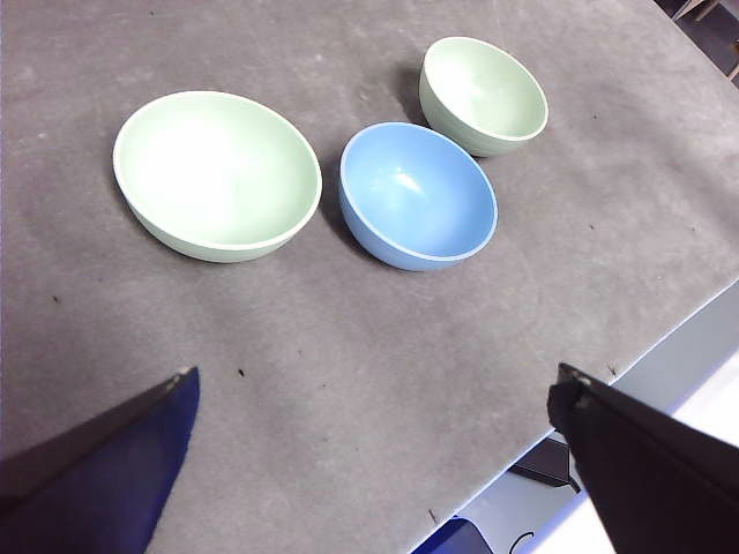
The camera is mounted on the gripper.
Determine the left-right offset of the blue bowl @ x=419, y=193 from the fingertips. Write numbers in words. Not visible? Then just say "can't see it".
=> Four centimetres right.
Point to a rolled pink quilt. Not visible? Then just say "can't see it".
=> can't see it
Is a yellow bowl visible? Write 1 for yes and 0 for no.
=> 0
